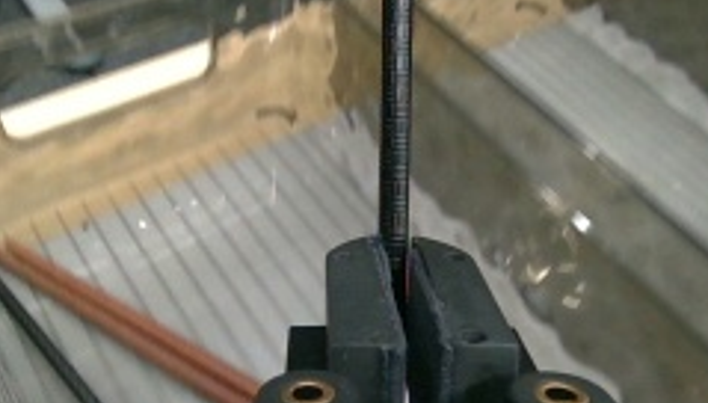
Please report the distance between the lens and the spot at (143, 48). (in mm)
~241 mm
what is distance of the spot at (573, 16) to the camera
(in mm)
~375 mm
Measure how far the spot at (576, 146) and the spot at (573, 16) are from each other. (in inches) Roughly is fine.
~8 in
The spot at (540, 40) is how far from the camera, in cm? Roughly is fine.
~36 cm
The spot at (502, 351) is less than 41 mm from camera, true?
No
